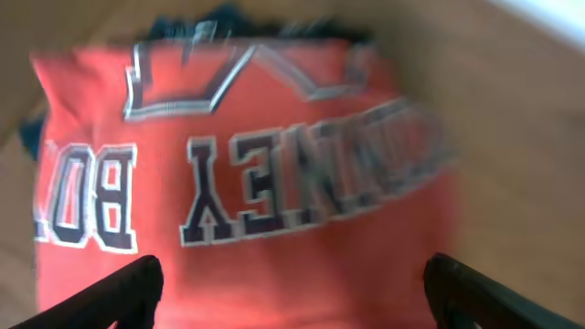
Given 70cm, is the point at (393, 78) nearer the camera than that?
yes

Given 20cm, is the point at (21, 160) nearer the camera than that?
no

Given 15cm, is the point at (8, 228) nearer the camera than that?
no

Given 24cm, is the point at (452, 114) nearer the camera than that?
no

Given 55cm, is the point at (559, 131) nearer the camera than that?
yes

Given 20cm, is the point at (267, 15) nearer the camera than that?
no

